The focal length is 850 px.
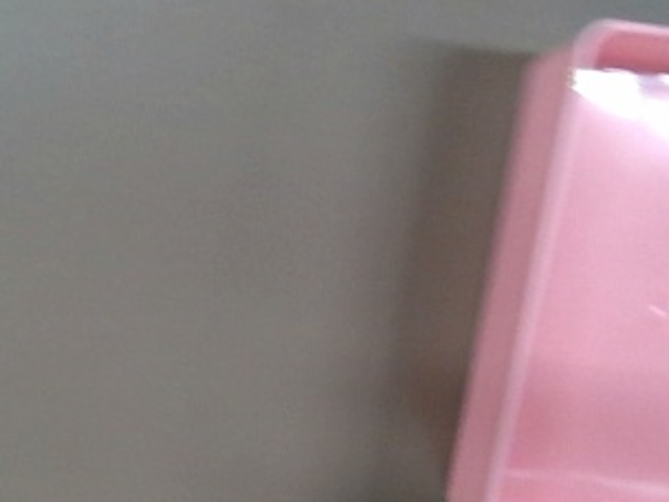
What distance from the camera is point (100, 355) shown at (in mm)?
551

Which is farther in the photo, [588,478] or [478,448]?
[588,478]

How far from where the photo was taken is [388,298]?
56.9 centimetres

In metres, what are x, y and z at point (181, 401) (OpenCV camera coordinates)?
(-0.103, 0.102, 0.562)

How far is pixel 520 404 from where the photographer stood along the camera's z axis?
590 mm

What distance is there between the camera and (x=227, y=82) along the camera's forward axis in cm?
53.6

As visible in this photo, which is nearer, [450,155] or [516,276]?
[516,276]

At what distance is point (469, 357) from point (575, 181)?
0.130m

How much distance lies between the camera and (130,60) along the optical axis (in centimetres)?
52.6

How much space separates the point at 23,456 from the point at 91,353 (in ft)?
0.297

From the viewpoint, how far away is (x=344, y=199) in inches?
21.87

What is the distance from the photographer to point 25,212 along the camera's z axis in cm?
53.1

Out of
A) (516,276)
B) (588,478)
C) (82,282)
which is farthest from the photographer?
(588,478)

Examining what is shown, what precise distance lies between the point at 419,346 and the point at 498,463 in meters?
0.111

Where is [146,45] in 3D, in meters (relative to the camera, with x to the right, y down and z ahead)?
(-0.116, -0.125, 0.526)

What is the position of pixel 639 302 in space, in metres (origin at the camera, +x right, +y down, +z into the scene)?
(0.197, 0.036, 0.588)

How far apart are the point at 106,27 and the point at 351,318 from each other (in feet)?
0.782

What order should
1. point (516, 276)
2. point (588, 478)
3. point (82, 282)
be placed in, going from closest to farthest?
1. point (516, 276)
2. point (82, 282)
3. point (588, 478)

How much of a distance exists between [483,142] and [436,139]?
2.9 cm

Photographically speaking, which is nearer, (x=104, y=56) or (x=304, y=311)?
(x=104, y=56)

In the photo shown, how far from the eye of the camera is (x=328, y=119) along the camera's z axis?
54.7 cm

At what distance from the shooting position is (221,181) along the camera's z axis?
54.4 centimetres

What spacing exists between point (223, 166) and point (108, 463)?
0.217 metres
